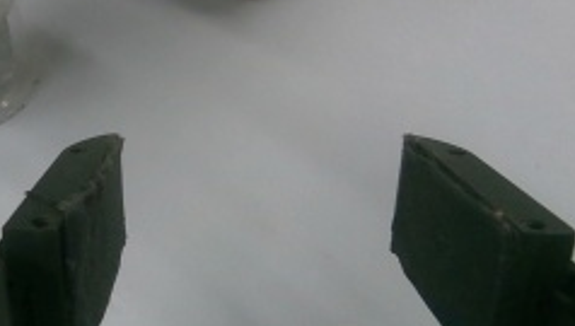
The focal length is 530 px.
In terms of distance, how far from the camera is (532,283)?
75 mm

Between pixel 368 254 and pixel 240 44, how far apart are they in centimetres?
10.8

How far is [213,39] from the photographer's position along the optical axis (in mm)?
231

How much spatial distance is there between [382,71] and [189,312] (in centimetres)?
12.7

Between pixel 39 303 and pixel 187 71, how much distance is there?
162 millimetres

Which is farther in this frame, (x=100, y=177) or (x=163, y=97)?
(x=163, y=97)

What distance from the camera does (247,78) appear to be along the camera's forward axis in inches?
8.60

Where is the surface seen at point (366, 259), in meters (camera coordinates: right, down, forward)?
(0.024, 0.031, 0.177)

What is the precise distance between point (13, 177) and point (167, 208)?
6.0 cm

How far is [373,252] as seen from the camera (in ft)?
0.585

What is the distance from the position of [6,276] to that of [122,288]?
106 mm

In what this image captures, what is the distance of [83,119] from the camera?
7.85 inches

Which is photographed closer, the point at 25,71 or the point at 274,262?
the point at 274,262

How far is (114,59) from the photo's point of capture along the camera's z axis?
0.722 feet

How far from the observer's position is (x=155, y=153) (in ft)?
0.633

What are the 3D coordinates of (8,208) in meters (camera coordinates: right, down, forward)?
(-0.099, 0.017, 0.175)

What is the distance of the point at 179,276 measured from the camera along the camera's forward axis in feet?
0.548

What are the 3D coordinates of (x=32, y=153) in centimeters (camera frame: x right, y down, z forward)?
(-9.7, -0.3, 18.8)

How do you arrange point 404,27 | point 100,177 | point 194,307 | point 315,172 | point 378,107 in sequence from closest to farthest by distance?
1. point 100,177
2. point 194,307
3. point 315,172
4. point 378,107
5. point 404,27

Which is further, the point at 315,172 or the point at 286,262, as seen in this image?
the point at 315,172

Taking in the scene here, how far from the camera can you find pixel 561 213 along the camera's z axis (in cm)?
19.3

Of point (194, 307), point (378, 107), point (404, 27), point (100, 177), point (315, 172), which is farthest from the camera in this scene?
point (404, 27)
